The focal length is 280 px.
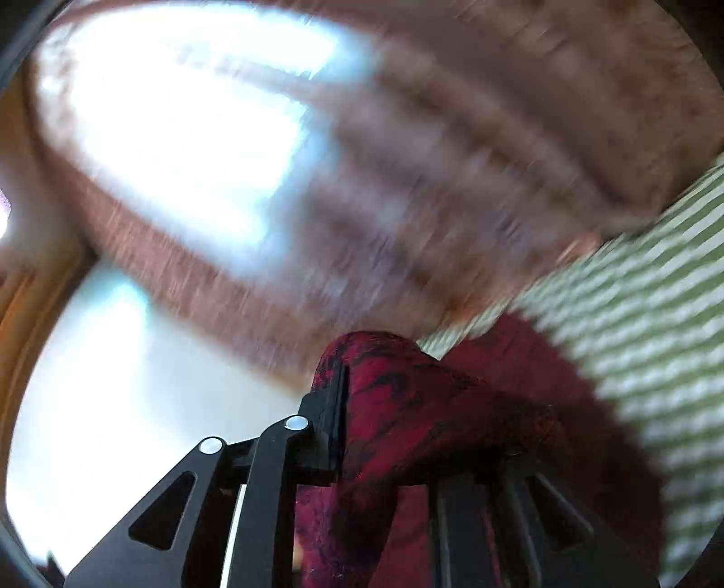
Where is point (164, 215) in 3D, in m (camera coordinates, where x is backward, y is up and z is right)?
(-0.591, 0.232, -0.535)

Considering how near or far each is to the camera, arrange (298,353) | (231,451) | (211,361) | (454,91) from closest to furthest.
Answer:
(231,451) < (454,91) < (298,353) < (211,361)

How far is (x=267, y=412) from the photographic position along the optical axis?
1.88 m

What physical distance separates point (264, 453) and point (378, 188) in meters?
0.40

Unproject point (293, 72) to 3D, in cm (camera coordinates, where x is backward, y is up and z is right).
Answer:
(-26.4, 29.7, -9.0)

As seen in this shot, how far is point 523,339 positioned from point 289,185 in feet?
1.47

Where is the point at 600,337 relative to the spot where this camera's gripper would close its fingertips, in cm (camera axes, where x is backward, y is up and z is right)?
(-11.6, -0.7, 28.6)

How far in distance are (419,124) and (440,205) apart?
0.446 ft

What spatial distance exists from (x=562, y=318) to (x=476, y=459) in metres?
0.36

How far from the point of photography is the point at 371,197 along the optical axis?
0.41 m

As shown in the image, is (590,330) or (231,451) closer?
(231,451)

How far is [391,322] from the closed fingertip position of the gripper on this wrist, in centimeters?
54.3

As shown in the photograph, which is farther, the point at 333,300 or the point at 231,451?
the point at 333,300

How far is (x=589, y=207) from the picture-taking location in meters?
0.28

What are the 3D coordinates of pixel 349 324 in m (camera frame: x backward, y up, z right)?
(-0.711, -0.057, -0.034)

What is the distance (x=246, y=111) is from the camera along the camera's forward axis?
334 mm

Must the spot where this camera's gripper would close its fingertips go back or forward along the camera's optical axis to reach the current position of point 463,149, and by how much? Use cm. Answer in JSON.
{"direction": "forward", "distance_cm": 16.7}

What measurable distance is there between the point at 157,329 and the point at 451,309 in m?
1.60

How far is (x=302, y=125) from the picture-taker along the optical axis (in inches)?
13.32

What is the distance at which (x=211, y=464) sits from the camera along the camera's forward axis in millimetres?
56

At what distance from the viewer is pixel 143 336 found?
4.133 feet

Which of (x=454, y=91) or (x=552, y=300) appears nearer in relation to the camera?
(x=454, y=91)

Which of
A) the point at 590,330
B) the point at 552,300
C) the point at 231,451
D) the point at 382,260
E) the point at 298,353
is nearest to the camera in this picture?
the point at 231,451

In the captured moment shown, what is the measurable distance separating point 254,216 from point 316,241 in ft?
0.47

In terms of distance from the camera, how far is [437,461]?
6.0 cm

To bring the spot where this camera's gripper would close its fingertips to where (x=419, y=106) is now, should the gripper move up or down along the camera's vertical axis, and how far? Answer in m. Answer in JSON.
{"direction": "up", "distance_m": 0.263}

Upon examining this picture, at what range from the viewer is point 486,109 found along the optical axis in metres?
0.23
